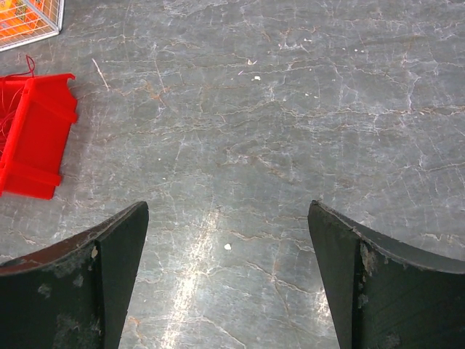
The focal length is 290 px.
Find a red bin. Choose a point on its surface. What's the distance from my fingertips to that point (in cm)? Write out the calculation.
Where the fingertips would meet: pixel (226, 209), depth ≈ 14.9 cm
Red bin: pixel (44, 103), depth ≈ 34.3 cm
Ahead = object depth − fingertip depth = 34.3 − 14.9 = 19.4 cm
Right of the fingertips ≈ -22.5 cm
Down from the fingertips ≈ -10.5 cm
Total distance = √(ahead² + right² + down²) = √(19.4² + (-22.5)² + (-10.5)²) = 31.5 cm
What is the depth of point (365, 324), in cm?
9.0
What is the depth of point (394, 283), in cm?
7.3
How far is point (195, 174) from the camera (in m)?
0.333
